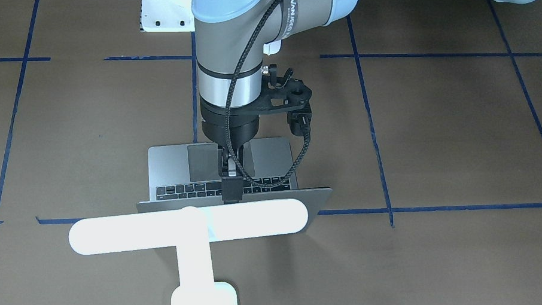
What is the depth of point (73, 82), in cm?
95.8
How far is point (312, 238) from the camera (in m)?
0.828
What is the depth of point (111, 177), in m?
0.861
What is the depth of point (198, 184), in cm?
84.9
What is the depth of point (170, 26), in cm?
102.1
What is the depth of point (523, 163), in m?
0.918
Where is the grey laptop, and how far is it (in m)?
(184, 176), 0.861 m
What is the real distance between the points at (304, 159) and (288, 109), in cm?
43.1
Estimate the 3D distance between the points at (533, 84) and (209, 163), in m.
0.826
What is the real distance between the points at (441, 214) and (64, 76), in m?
0.887
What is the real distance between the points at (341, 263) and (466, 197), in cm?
32.0
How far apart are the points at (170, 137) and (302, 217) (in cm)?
48.8
